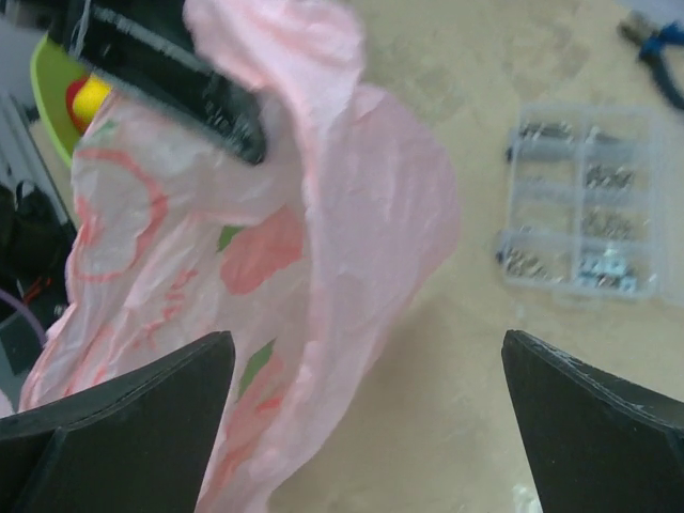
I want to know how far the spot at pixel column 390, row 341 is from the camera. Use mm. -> 465 millimetres
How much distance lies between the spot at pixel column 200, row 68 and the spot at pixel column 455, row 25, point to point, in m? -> 0.497 metres
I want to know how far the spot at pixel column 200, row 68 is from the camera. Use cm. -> 18.3 centimetres
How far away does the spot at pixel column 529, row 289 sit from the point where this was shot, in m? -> 0.450 metres
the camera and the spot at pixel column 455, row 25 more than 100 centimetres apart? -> Nope
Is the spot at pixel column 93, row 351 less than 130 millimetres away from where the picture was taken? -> Nope
